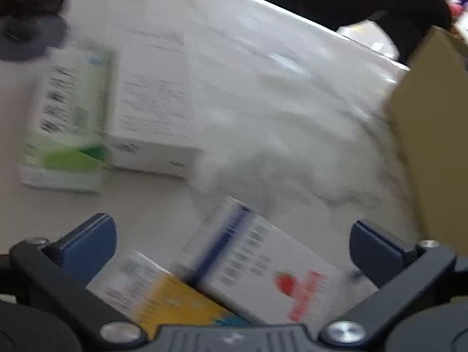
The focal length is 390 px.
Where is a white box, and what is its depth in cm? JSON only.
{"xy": [151, 107], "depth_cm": 25.6}
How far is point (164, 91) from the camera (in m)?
0.27
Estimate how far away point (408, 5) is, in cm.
97.0
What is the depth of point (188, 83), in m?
0.29
